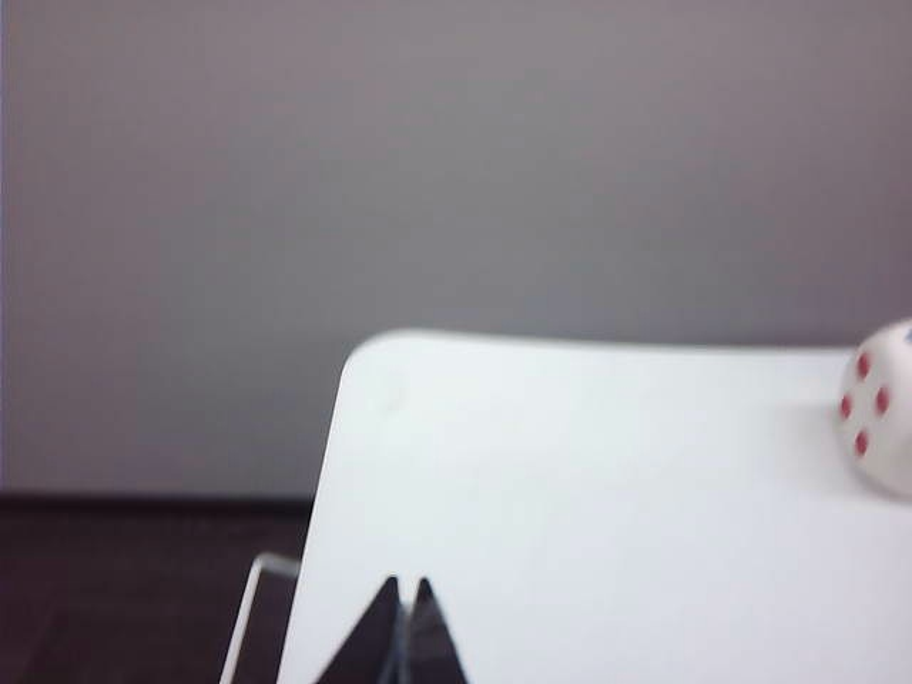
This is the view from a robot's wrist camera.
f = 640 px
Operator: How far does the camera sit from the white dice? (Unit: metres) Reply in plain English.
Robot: Roughly 0.38 metres.
